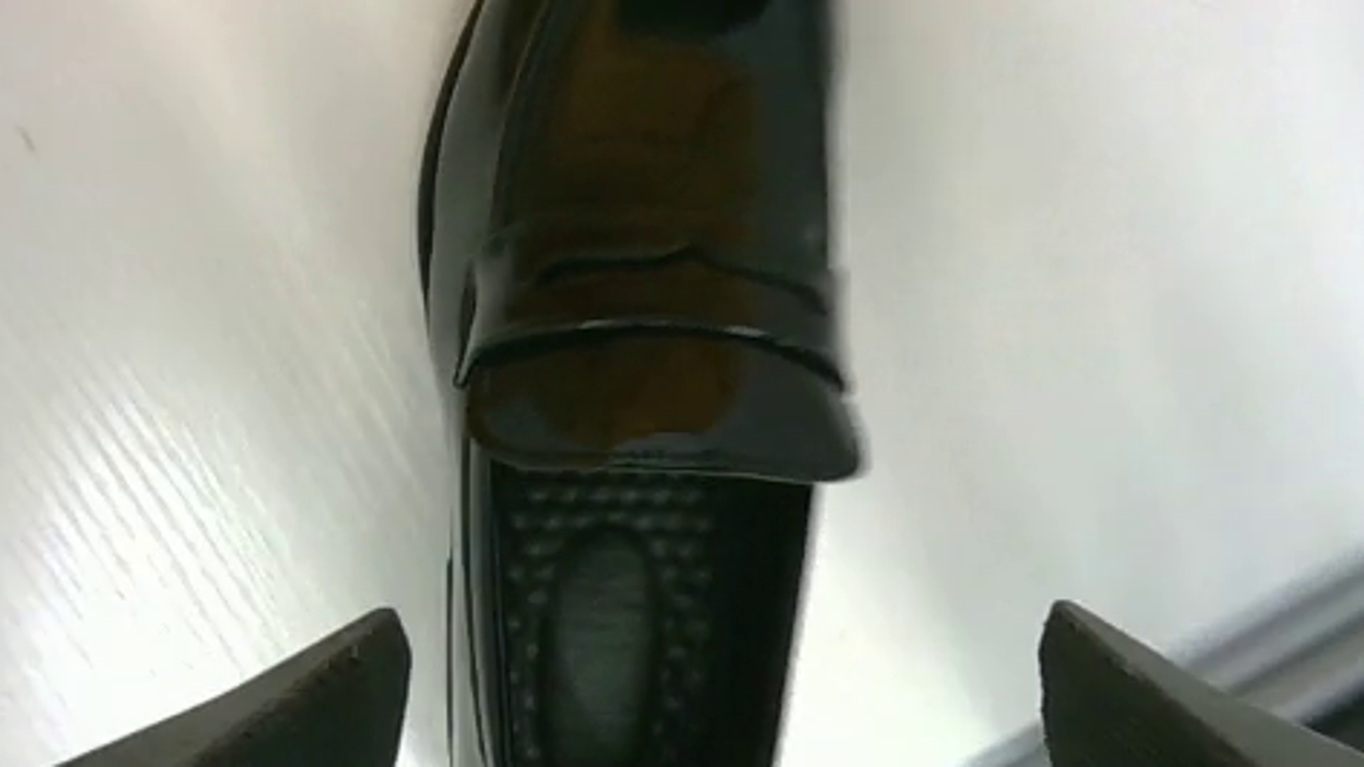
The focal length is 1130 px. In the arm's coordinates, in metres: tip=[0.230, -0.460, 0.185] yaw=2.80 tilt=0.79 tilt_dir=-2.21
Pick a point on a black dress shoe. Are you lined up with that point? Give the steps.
Black dress shoe: at (627, 165)
Where the gripper would land if lowered straight down: (570, 501)
Offset right in the image ≈ 0.011 m
Offset up in the image ≈ 0.076 m
Image right, in the arm's axes = (cos(yaw), sin(yaw)) = (cos(2.80), sin(2.80)) = (-0.942, 0.335)
Image up, in the arm's axes = (-sin(yaw), cos(yaw)) = (-0.335, -0.942)
Move = offset right × image right + offset up × image up = 0.011 × (-0.942, 0.335) + 0.076 × (-0.335, -0.942) = (-0.036, -0.068) m
Goal = tip + move = (0.230, -0.460) + (-0.036, -0.068) = (0.194, -0.528) m
Length of the move = √((-0.036)² + (-0.068)²) = 0.077 m
Lined up (within 0.02 m)? 0.077 ≥ 0.02, so no
